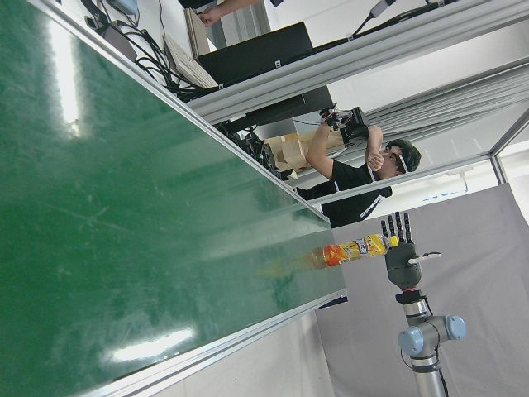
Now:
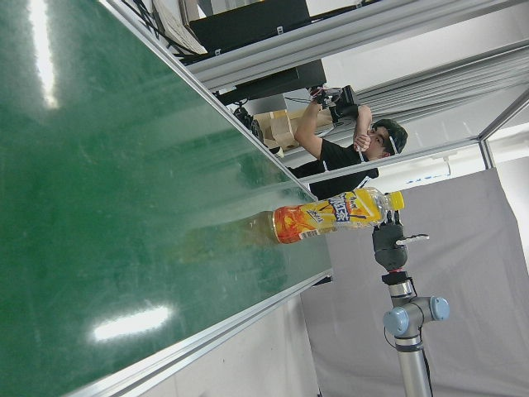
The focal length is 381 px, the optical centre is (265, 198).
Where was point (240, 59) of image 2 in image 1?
[245, 91]
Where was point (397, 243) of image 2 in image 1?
[409, 262]
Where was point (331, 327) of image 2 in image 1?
[348, 348]
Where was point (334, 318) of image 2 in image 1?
[351, 340]
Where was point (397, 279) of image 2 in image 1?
[412, 299]
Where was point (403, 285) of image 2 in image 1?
[418, 304]
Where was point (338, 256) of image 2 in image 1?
[352, 276]
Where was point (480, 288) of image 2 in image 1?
[499, 305]
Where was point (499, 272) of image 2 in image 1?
[517, 288]
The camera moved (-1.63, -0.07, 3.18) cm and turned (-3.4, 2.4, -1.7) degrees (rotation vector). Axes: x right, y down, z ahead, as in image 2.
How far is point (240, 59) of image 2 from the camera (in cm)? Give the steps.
In image 1: (245, 91)
Lens distortion: small
Without the rotation = (245, 91) rotated by (3.4, -2.4, 1.7) degrees = (232, 65)
Disparity in x = 232 − 240 = -8 px, too small to triangulate
Depth ≈ 67.8 cm
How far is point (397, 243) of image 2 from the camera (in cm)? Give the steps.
In image 1: (409, 262)
Lens distortion: small
Without the rotation = (409, 262) rotated by (3.4, -2.4, 1.7) degrees = (388, 242)
Disparity in x = 388 − 397 = -9 px, too small to triangulate
Depth ≈ 130.5 cm
